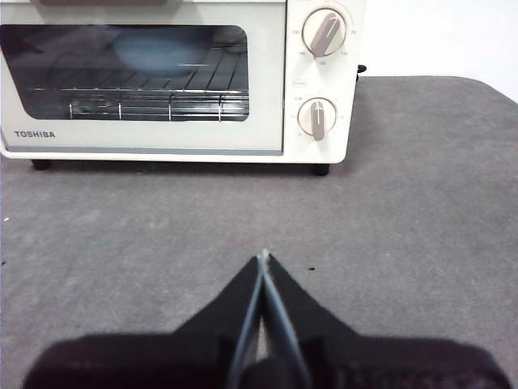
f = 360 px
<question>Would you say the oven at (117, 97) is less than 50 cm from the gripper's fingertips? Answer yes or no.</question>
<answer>yes</answer>
